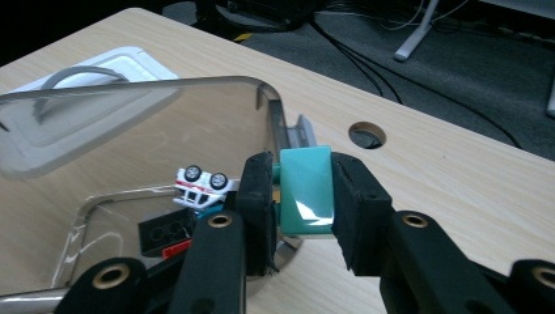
Looking through the camera, the teal block located at 304,190 is about 9.8 cm away.
Compared with point 236,170, point 274,29 is farther from the lens by 144.1 cm.
Comparing point 75,204 with point 380,251, the object at greater depth is point 75,204.
The distance from the teal block located at 304,190 to point 380,251 is 3.2 cm.
